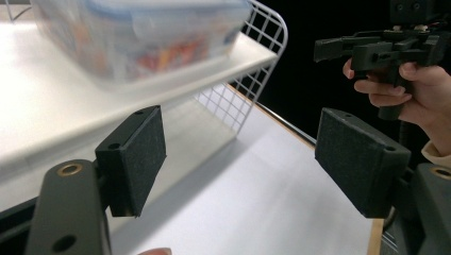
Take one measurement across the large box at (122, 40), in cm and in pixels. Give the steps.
Actual span ≈ 17.6 cm
Endpoints: (52, 40), (234, 40)
Span in pixels = 234 - 52 = 182 px
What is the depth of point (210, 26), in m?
0.22
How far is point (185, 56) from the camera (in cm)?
22.8
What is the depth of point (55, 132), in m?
0.14
